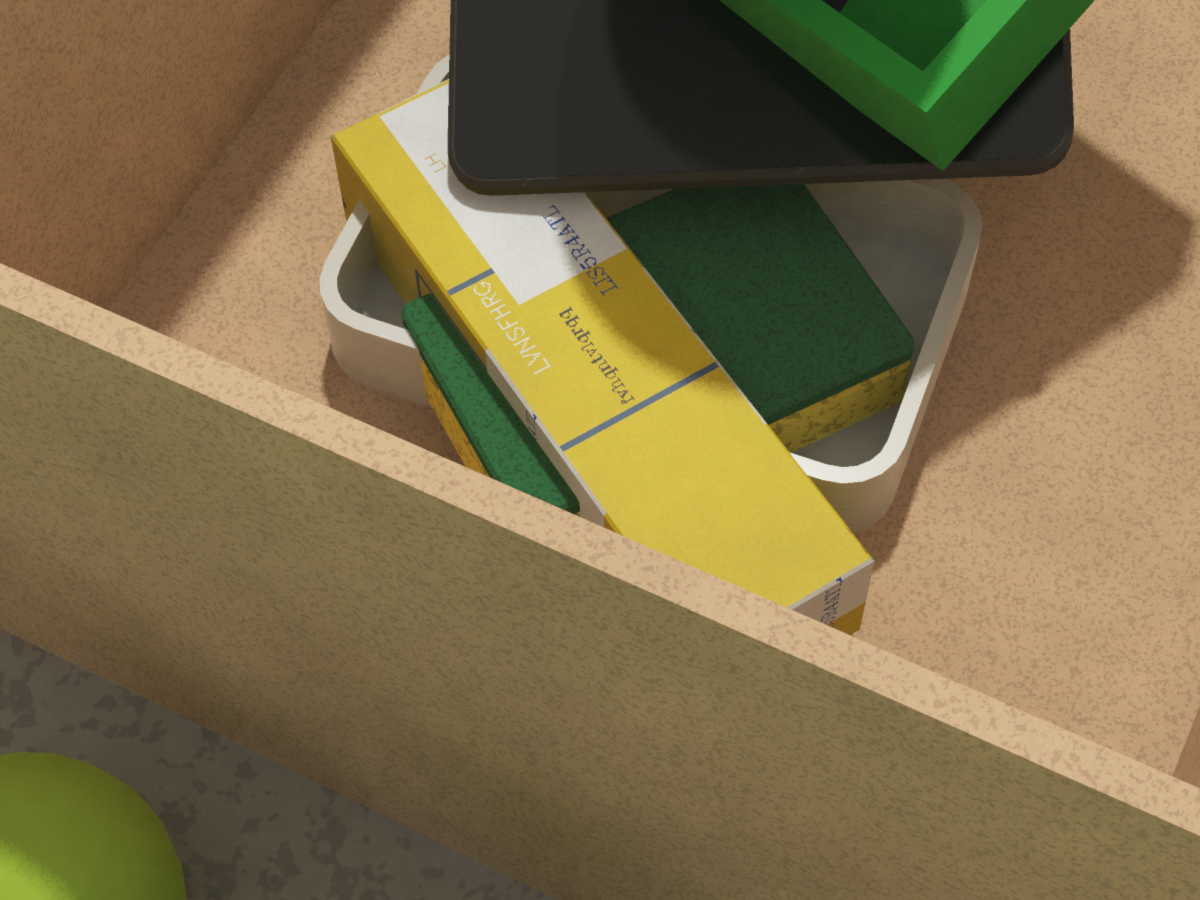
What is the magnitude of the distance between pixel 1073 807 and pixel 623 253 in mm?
230

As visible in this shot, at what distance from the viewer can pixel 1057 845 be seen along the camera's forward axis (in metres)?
0.33

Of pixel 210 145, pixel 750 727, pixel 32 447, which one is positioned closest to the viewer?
pixel 750 727

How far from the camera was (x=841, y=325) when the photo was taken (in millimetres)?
516

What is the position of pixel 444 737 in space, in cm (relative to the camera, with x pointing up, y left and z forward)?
(-5.7, 3.1, 42.6)

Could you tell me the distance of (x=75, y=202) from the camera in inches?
20.44

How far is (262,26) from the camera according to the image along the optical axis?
57.2 cm

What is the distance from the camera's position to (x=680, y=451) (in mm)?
487

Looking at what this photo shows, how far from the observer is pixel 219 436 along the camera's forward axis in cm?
35.6

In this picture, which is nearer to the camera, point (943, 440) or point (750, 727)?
point (750, 727)

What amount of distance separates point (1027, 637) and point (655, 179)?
0.14 metres

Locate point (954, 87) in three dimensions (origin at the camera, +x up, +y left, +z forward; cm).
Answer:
(7.9, -7.7, 47.2)

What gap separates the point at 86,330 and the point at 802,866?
0.16 m

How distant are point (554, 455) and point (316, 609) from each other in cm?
10.5

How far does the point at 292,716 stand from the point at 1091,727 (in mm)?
181

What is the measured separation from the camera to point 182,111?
550mm

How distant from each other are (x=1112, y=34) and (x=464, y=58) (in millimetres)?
191

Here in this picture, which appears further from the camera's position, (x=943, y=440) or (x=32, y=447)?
(x=943, y=440)

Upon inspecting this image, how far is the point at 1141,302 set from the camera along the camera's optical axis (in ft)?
1.82

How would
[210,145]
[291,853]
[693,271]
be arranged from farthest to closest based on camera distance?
[210,145], [693,271], [291,853]

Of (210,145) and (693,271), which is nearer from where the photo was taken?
(693,271)

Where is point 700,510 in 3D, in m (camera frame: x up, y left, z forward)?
(-0.013, -0.022, 0.479)

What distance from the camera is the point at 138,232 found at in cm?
55.4
